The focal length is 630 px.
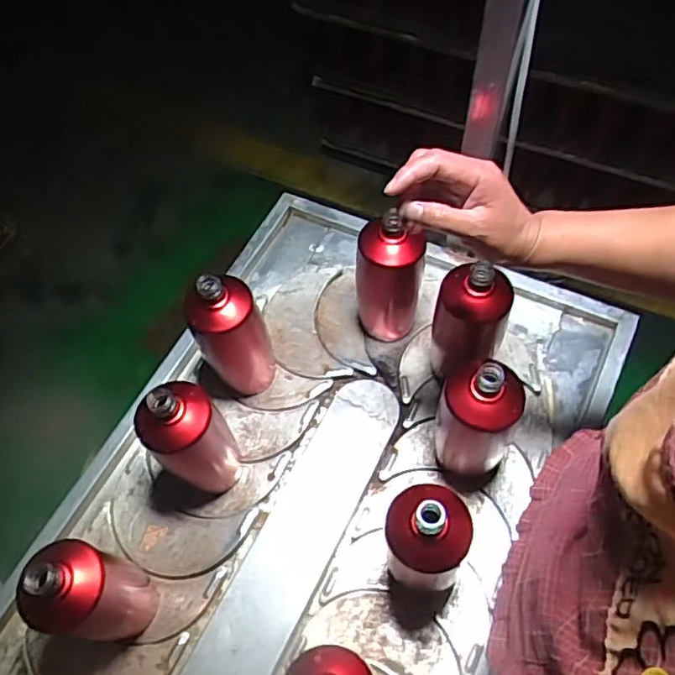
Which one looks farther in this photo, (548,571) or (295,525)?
(295,525)

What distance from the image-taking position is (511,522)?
2.446 feet

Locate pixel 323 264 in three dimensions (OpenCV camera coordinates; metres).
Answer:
(-0.021, -0.110, 0.953)

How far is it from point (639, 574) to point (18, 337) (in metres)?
1.732

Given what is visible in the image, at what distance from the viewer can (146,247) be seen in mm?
1919

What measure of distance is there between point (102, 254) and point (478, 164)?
5.416 ft

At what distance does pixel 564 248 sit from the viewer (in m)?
0.500

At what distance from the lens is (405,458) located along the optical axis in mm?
770

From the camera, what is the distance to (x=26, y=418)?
1765 millimetres

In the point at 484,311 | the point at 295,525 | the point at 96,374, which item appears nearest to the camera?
the point at 484,311

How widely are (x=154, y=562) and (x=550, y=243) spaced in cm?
56.4

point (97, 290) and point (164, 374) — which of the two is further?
point (97, 290)

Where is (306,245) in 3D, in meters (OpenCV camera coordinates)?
(-0.049, -0.144, 0.980)

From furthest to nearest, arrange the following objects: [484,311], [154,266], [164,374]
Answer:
1. [154,266]
2. [164,374]
3. [484,311]

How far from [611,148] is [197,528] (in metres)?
1.261

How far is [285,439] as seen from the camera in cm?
79.7

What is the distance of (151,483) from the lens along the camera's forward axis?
774mm

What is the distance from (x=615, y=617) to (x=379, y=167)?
6.253 ft

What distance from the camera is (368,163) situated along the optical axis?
2.060 m

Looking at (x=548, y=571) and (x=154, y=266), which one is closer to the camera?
(x=548, y=571)

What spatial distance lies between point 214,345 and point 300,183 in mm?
1355

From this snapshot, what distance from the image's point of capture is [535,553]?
524mm

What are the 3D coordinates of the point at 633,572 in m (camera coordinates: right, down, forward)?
(0.149, 0.119, 0.316)
